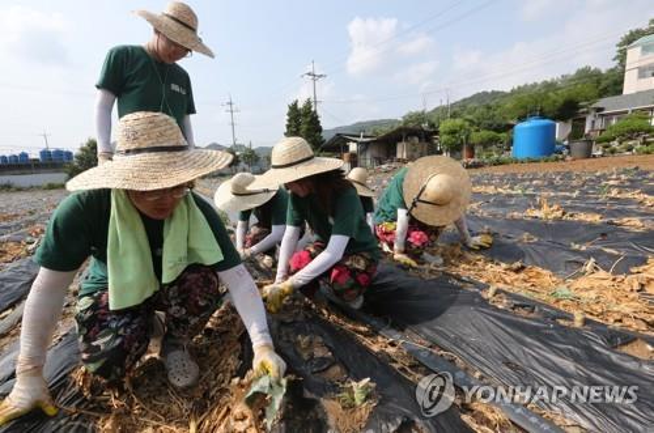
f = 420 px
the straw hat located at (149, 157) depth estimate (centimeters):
110.9
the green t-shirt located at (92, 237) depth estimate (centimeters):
121.1
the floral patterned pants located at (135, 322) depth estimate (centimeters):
131.8
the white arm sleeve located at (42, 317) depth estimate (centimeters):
115.7
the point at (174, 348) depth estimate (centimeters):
137.9
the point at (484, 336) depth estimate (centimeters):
162.9
